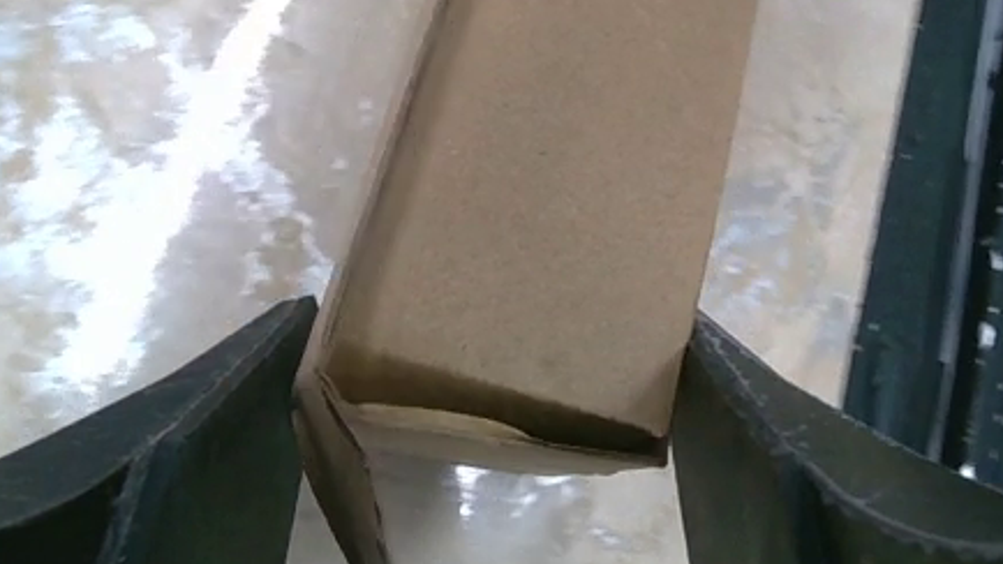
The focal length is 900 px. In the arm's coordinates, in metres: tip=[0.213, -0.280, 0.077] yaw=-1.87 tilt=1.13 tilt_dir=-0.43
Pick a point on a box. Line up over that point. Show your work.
Box: pixel (507, 320)
Going straight down, the gripper lands at: (489, 324)
Gap right in the picture ≈ -0.004 m
Gap up in the picture ≈ -0.002 m
Picture right, in the arm's axes = (cos(yaw), sin(yaw)) = (cos(-1.87), sin(-1.87)) = (-0.295, -0.956)
Picture up, in the arm's axes = (-sin(yaw), cos(yaw)) = (0.956, -0.295)
Move = gap right × picture right + gap up × picture up = -0.004 × (-0.295, -0.956) + (-0.002) × (0.956, -0.295) = (-0.001, 0.004) m
Goal = tip + move = (0.213, -0.280) + (-0.001, 0.004) = (0.212, -0.276) m
Distance to move = √((-0.001)² + 0.004²) = 0.004 m
Lined up before moving (within 0.02 m)? 0.004 < 0.02, so yes
